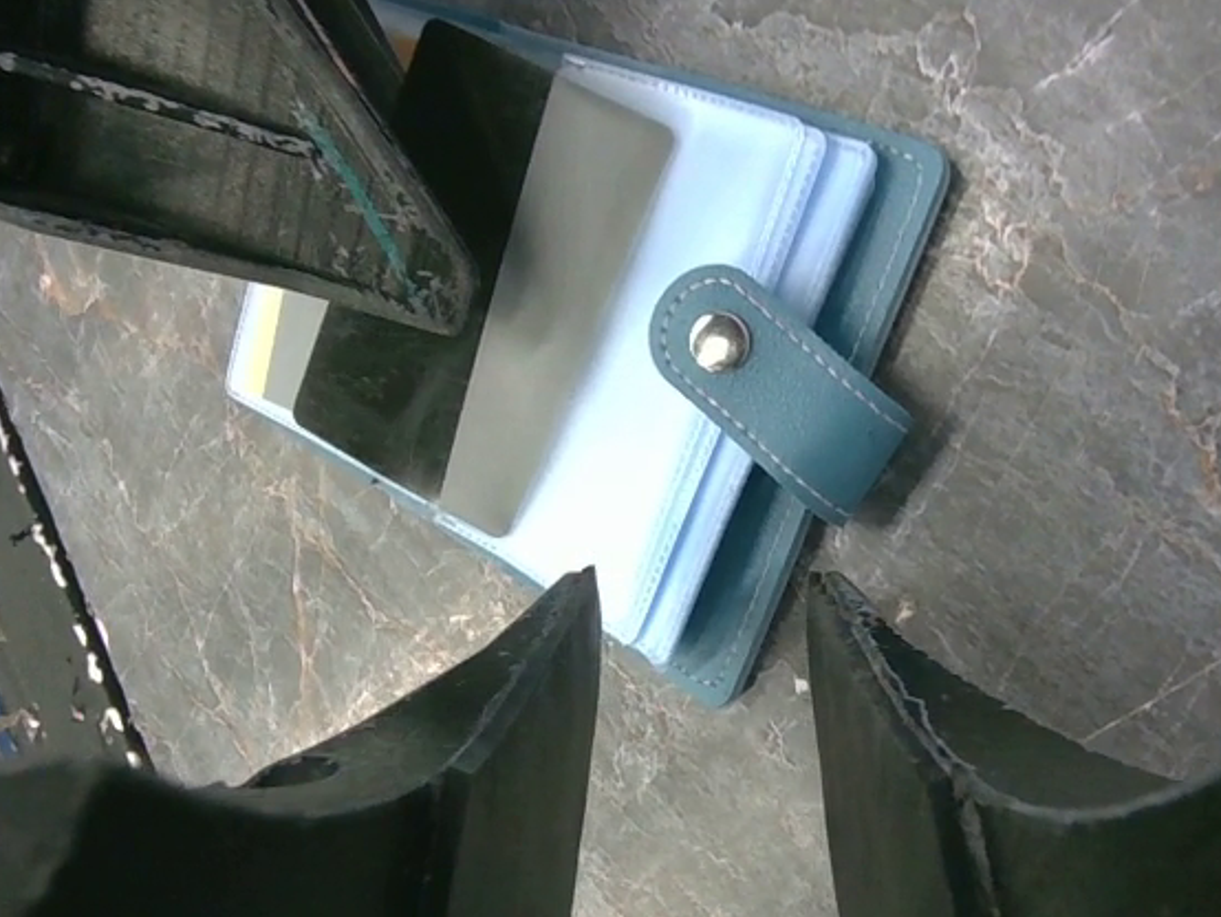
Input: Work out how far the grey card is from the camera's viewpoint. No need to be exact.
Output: Its depth is about 172 millimetres.
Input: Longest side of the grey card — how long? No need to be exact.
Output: Best guess, 84 millimetres.
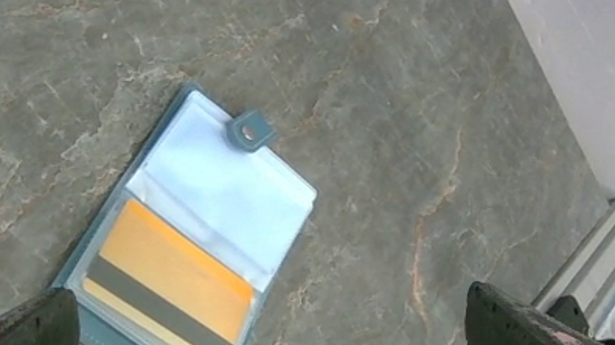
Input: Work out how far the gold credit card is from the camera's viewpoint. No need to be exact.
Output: Its depth is about 328 millimetres.
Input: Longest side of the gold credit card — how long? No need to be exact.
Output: Best guess, 84 millimetres.
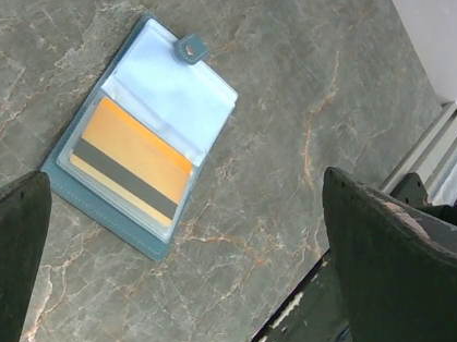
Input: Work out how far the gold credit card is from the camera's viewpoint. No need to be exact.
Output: Its depth is about 316 millimetres.
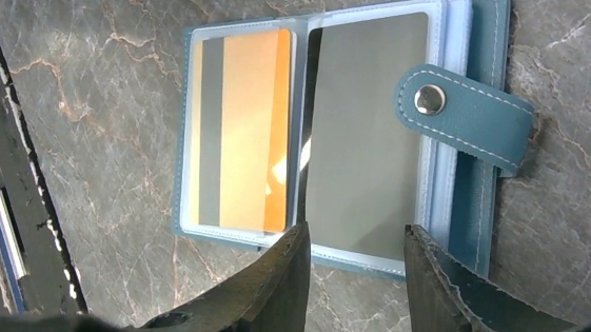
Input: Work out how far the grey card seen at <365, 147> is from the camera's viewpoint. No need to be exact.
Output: Its depth is about 167 millimetres.
